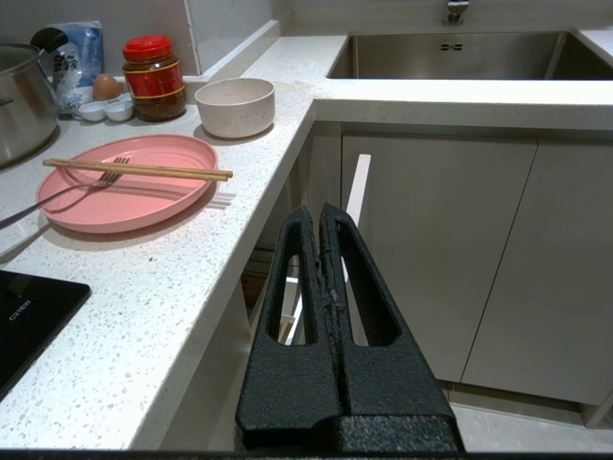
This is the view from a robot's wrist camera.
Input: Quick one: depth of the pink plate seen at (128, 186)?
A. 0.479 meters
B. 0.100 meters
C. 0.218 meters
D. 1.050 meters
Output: A.
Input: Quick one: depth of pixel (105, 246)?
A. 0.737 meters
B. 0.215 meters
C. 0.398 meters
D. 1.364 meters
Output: C.
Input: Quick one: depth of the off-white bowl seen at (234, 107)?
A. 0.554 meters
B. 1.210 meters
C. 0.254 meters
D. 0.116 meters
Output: A.
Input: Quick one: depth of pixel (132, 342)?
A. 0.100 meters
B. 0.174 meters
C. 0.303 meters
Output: C.
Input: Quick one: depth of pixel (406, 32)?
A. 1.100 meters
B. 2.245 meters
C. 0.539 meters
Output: A.
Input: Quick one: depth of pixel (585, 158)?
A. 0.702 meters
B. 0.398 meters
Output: A.
